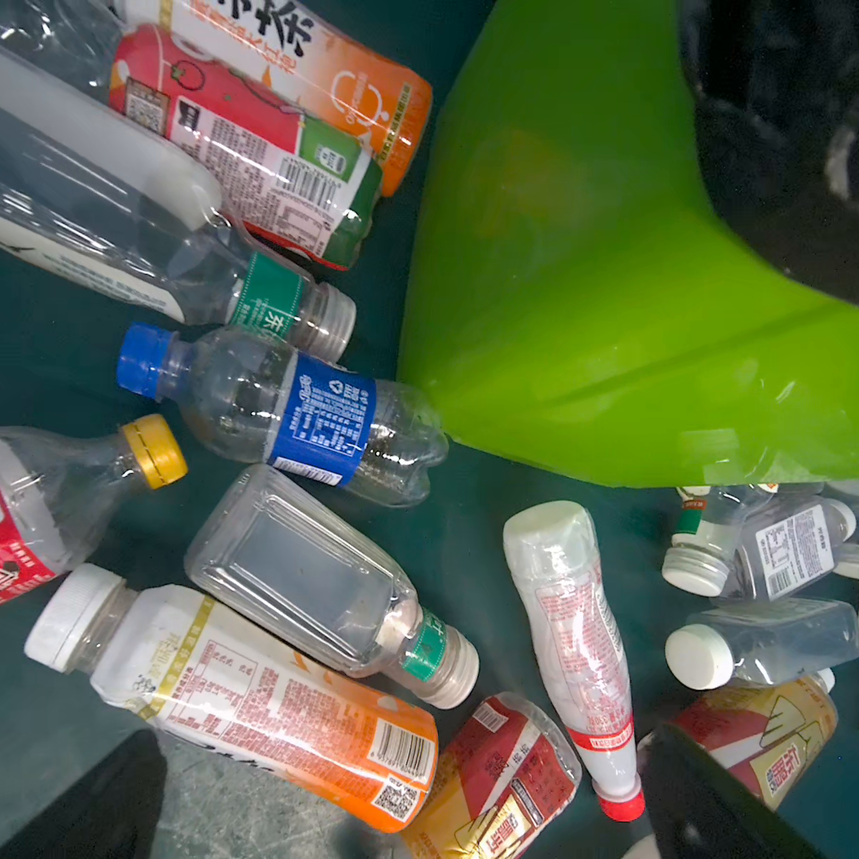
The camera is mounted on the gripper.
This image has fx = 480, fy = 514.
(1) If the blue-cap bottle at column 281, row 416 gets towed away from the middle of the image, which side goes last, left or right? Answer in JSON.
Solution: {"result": "right"}
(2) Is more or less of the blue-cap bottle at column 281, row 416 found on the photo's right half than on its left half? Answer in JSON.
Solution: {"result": "less"}
